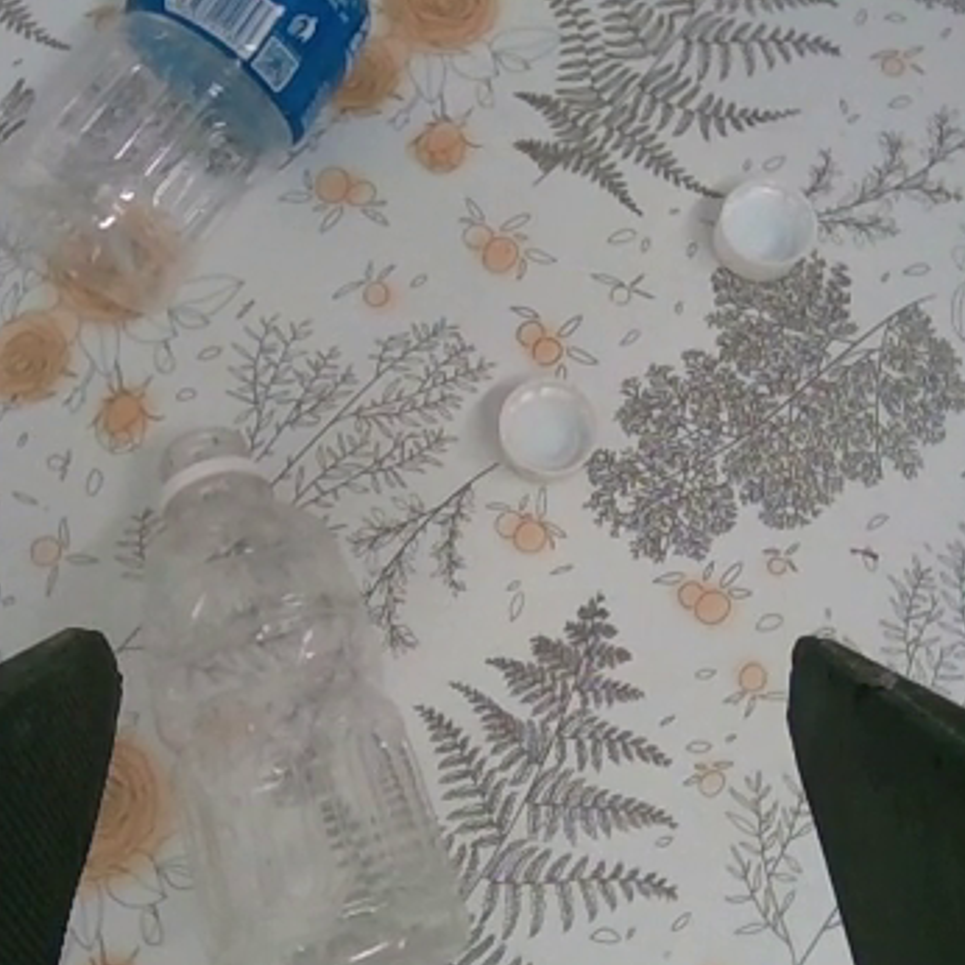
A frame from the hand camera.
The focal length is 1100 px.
Of the two objects the blue-labelled bottle near column 185, row 99 and the plain bottle near column 288, row 768, the closer one to the fingertips is the plain bottle.
Sliding the plain bottle near column 288, row 768 over to the loose caps would move it in the image in this vertical direction: up.
The horizontal direction the plain bottle near column 288, row 768 must move in the image to reach the loose caps is right.
